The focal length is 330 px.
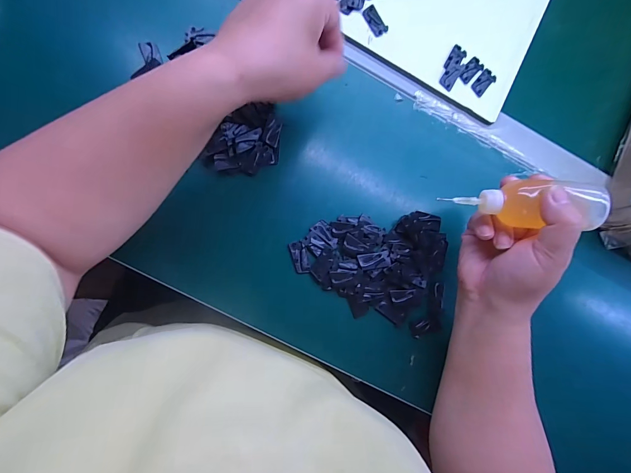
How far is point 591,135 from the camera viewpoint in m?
0.459

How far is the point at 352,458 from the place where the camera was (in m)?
0.214

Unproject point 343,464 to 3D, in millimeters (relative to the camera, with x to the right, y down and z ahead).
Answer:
(18, 145, 208)

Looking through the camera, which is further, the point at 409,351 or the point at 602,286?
the point at 602,286

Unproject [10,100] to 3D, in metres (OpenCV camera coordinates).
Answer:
(-0.302, -0.135, 0.326)

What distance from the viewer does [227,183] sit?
0.337 meters

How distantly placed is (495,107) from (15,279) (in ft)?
1.470

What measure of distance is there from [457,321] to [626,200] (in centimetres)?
24.8

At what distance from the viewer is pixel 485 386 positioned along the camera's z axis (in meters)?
0.285

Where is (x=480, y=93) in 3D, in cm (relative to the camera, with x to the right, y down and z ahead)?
(18.7, -16.3, 37.4)

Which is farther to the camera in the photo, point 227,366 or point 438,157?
point 438,157

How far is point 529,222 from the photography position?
0.843ft

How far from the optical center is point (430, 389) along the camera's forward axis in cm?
34.0

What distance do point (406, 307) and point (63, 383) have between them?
28.7 centimetres

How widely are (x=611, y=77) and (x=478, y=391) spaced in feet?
1.650

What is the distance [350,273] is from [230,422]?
7.30 inches

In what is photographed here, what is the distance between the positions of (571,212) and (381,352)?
0.211 meters

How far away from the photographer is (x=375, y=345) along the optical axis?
0.344 meters

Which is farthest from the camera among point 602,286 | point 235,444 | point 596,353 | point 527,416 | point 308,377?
point 596,353

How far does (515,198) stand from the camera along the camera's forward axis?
0.262 m

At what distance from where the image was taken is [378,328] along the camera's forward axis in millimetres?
344

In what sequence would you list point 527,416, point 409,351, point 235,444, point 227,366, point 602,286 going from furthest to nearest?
point 602,286, point 409,351, point 527,416, point 227,366, point 235,444

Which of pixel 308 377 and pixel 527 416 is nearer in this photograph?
pixel 308 377
